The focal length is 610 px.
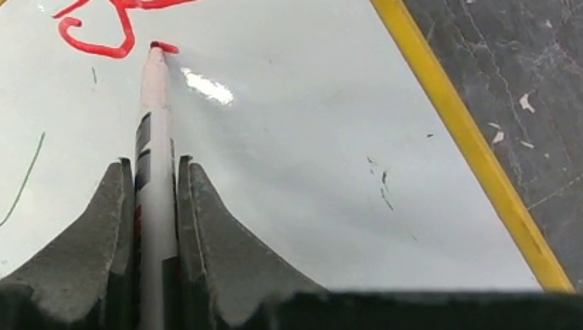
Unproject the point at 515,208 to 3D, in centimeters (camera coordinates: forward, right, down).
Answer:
(17.0, 5.5, 1.0)

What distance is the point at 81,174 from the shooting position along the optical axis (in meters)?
0.214

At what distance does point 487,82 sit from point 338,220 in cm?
19.9

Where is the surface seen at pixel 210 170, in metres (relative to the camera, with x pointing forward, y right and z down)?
(0.196, -0.026, 0.002)

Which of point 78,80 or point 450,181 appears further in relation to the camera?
point 78,80

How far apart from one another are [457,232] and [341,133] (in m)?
0.040

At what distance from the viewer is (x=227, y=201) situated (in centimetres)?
19.9

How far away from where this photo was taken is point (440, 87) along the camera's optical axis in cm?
16.2

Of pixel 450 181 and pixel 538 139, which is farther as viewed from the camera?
pixel 538 139

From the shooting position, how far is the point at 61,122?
0.679 ft

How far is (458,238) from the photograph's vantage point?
18.0 centimetres

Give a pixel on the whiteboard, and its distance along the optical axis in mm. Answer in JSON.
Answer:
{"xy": [307, 146], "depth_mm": 182}

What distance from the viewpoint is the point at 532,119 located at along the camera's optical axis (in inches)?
14.41

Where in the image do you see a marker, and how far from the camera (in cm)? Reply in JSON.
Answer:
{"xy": [152, 105], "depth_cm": 15.9}

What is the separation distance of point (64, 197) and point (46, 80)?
4.7 cm

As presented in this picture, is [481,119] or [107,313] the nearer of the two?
[107,313]

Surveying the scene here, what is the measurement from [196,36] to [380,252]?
3.27 inches

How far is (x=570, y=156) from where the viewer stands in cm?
37.4

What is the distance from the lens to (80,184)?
0.711 feet
